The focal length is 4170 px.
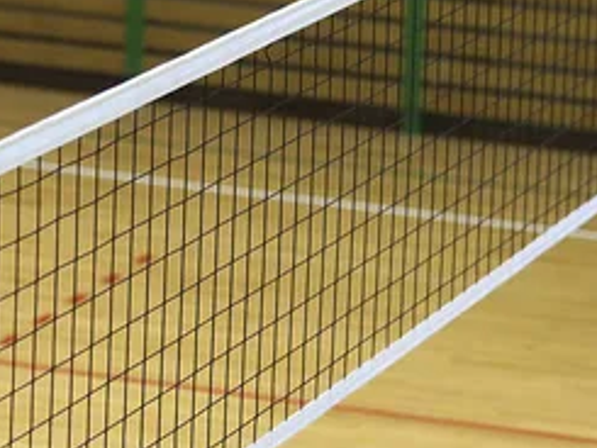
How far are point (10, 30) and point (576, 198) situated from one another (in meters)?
4.70

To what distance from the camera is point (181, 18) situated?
20678mm

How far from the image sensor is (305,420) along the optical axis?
9696mm

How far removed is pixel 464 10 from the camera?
19.5m

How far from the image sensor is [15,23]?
2120 cm

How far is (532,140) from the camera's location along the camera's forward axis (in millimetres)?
19685

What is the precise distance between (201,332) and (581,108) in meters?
5.39

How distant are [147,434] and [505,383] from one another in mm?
1610

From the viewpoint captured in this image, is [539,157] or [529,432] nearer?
[529,432]

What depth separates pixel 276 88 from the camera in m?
20.3

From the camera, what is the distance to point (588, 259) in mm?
16640

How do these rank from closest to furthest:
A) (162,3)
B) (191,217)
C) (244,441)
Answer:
(244,441), (191,217), (162,3)

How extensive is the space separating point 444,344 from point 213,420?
191 centimetres

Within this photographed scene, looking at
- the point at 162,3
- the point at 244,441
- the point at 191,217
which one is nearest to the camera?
the point at 244,441

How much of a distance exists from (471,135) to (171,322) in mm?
5643

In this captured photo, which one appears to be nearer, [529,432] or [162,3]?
[529,432]

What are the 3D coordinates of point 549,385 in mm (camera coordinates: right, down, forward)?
(841, 543, 13986)

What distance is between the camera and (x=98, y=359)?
46.1 ft

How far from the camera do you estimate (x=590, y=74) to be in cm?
1962

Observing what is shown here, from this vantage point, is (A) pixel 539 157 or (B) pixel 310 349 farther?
(A) pixel 539 157

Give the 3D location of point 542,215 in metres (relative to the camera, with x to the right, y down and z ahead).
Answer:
(0.99, -0.03, 16.93)

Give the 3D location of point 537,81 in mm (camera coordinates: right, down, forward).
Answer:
(1133, -676, 19786)

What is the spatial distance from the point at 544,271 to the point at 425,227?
984 mm
